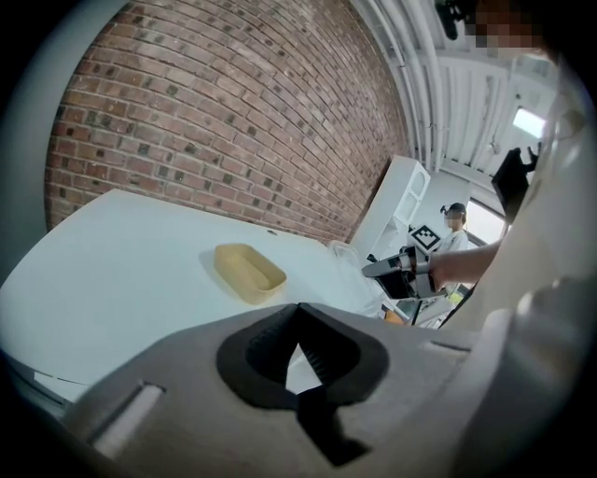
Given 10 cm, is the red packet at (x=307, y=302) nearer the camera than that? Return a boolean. The camera can't see the red packet from here.
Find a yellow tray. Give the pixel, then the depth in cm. (x=249, y=271), 33.5 cm
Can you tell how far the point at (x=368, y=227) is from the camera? 138.3 cm.
